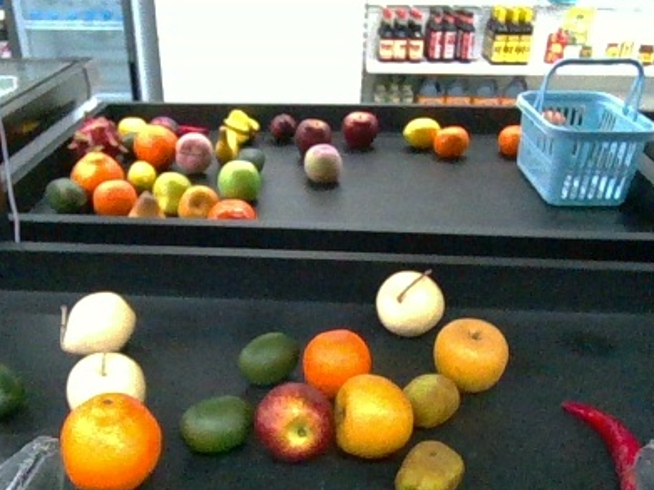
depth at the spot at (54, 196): 1.29 m.
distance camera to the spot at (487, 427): 0.74 m.
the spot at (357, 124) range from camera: 1.68 m.
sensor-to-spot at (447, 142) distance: 1.64 m.
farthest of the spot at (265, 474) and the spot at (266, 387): The spot at (266, 387).
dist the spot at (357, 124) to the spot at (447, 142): 0.22 m.
